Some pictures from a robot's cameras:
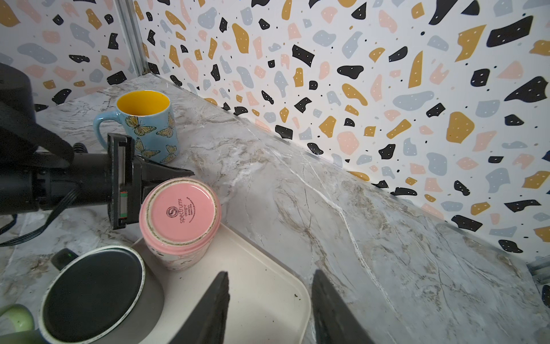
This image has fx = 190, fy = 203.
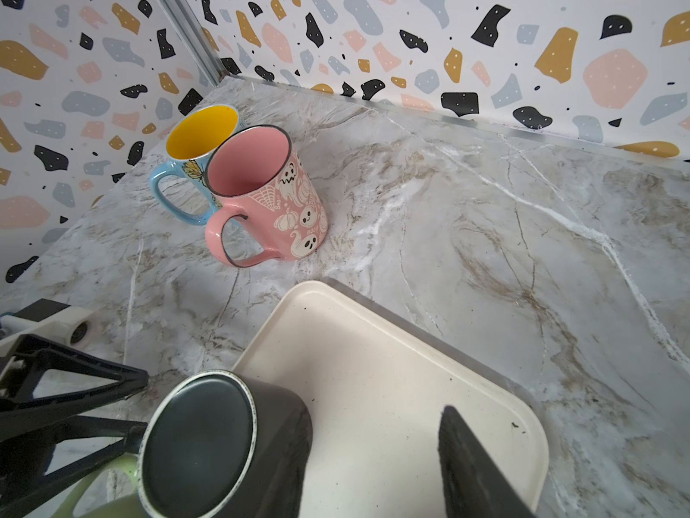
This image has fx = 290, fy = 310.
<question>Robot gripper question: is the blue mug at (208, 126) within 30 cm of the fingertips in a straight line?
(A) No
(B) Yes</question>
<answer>(A) No</answer>
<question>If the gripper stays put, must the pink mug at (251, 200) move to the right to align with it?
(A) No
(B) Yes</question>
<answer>(B) Yes</answer>
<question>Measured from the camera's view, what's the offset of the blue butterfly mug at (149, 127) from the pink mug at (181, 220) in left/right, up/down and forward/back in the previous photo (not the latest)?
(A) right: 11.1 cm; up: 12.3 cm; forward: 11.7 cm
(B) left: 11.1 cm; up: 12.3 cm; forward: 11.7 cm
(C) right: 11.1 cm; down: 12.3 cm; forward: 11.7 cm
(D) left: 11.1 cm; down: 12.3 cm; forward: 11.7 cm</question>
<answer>(B) left: 11.1 cm; up: 12.3 cm; forward: 11.7 cm</answer>
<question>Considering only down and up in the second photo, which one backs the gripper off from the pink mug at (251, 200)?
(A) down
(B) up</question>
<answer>(A) down</answer>
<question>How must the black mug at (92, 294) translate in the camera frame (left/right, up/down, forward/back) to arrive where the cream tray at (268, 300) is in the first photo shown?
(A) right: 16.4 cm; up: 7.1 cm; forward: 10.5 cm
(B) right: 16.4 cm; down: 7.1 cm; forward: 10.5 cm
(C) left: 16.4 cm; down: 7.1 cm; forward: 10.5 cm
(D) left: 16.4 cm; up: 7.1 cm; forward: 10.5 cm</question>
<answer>(B) right: 16.4 cm; down: 7.1 cm; forward: 10.5 cm</answer>
